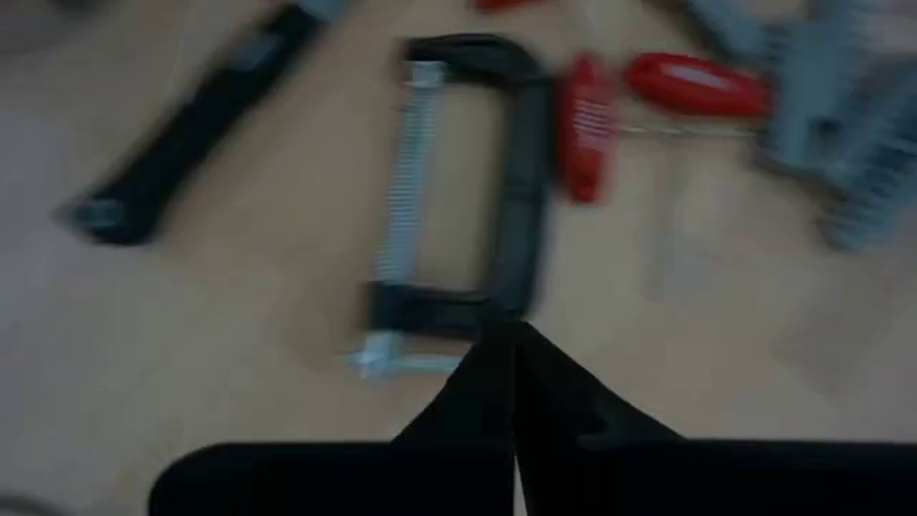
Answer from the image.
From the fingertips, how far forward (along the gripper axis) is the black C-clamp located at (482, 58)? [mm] approximately 157 millimetres
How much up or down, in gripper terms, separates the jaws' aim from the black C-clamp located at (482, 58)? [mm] up 73 millimetres
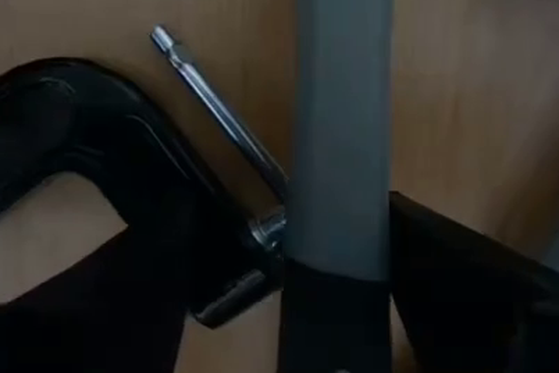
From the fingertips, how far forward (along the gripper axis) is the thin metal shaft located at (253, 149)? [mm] approximately 7 millimetres
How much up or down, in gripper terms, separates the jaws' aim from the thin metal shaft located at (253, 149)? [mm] up 14 millimetres
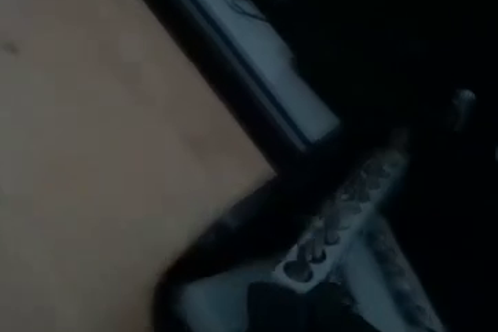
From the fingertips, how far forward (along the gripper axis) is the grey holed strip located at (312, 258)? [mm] approximately 17 millimetres
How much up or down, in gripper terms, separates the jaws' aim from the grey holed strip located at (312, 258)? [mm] up 3 millimetres
